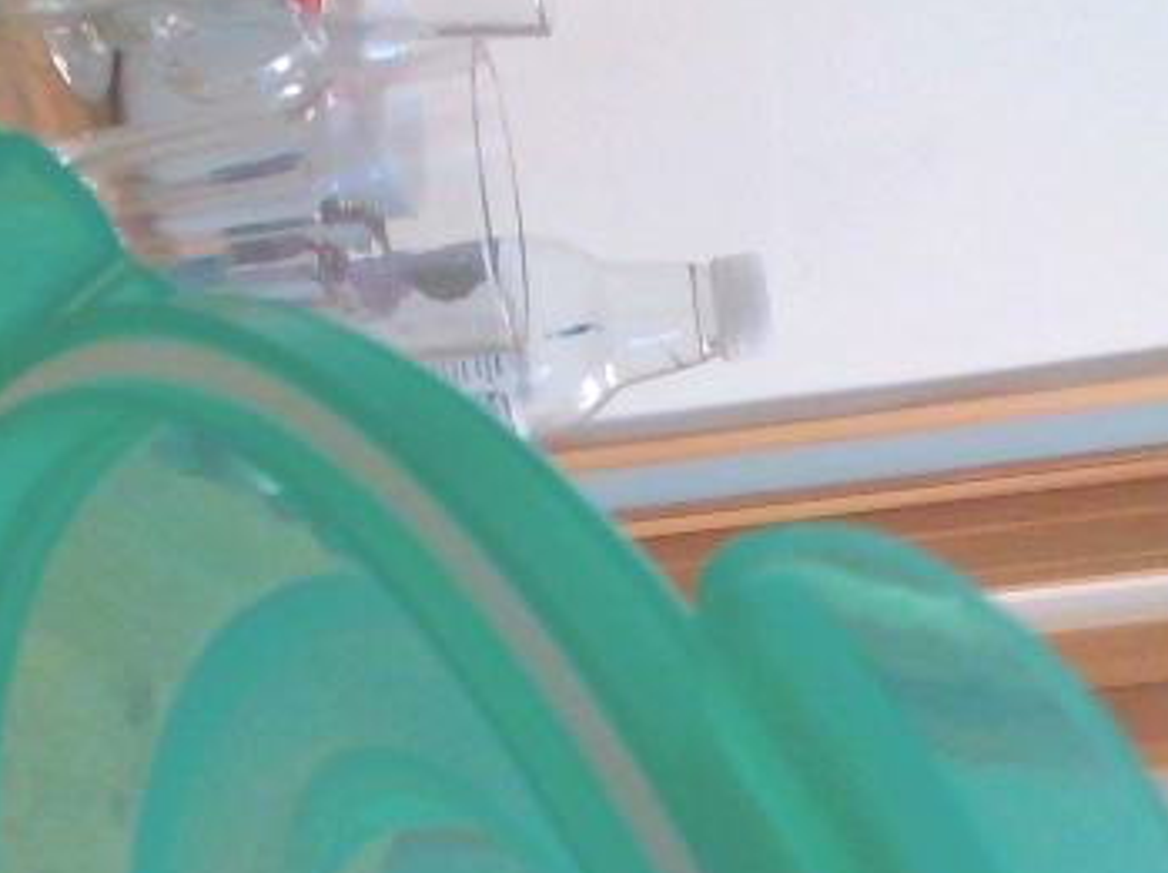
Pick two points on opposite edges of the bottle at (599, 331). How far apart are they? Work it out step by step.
Physical size ≈ 5.0 cm
Edges: (566, 246), (621, 386)
Size in the image = √((621 − 566)² + (386 − 246)²) = 150 px
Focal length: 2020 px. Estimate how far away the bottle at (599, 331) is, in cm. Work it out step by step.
Depth = focal length × physical size ÷ size in the image = 2020 × 5.0 ÷ 150 = 67.3 cm
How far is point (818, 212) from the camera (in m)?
0.98
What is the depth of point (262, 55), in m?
0.58
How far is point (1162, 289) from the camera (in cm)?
103.9
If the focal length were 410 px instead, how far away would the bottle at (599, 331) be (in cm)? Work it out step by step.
Depth = focal length × physical size ÷ size in the image = 410 × 5.0 ÷ 150 = 13.7 cm
